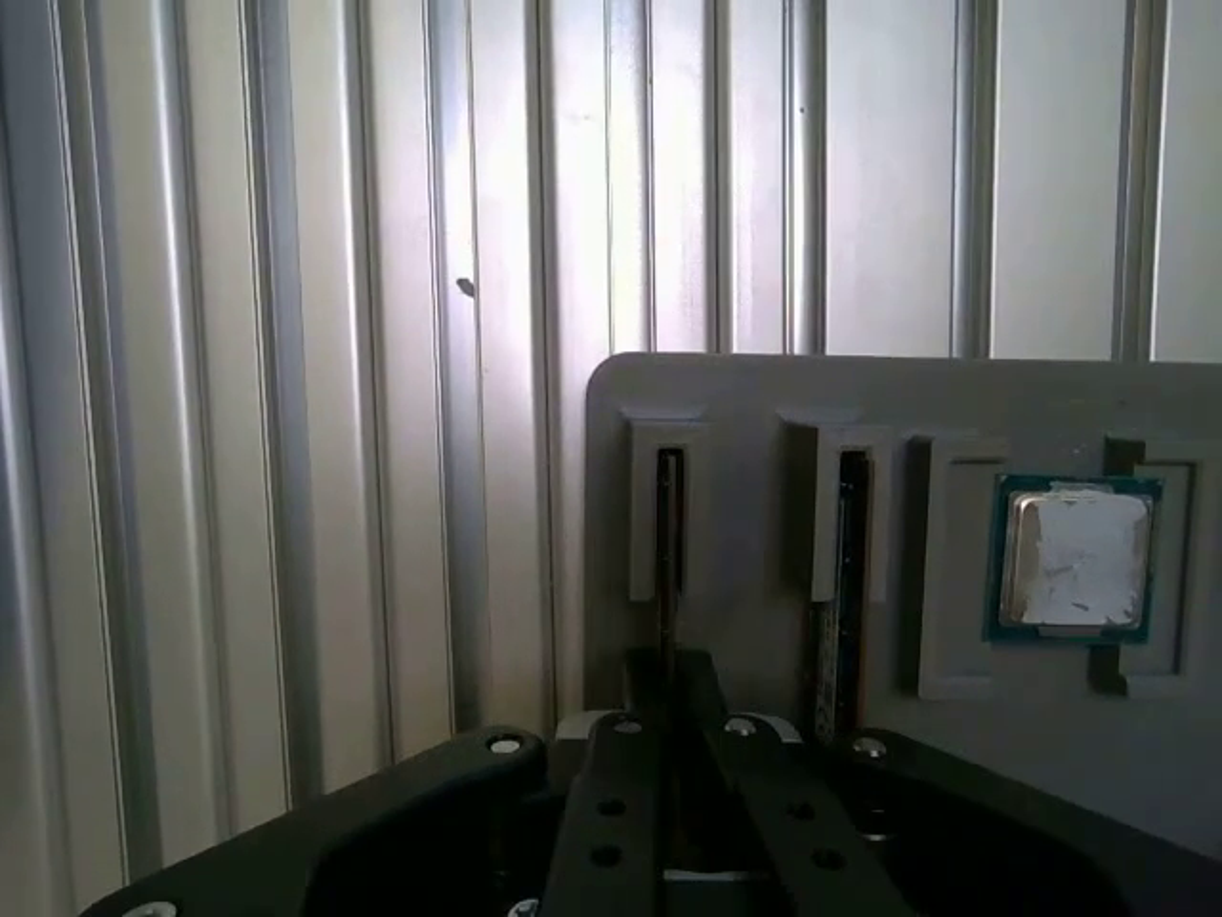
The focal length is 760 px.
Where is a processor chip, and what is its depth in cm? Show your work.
Position in the image: (1072, 535)
Endpoints: (1072, 638), (1075, 480)
Size in pixels = sqrt((1075 - 1072)^2 + (638 - 480)^2) = 158 px
Actual size ≈ 3.5 cm
Distance from the camera = focal length * actual size / size in pixels = 760 * 3.5 / 158 = 16.8 cm
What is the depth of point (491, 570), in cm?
17.6
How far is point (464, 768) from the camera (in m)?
0.10
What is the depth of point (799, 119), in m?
0.17
